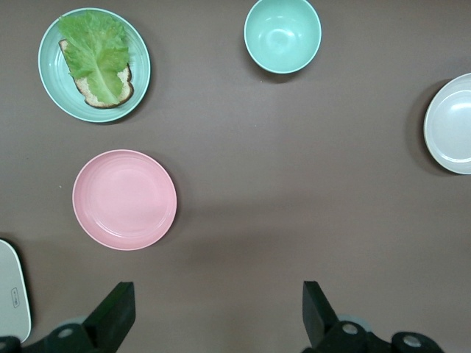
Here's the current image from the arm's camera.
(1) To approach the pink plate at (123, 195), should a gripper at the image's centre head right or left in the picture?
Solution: left
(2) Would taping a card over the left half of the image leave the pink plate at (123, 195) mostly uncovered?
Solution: no
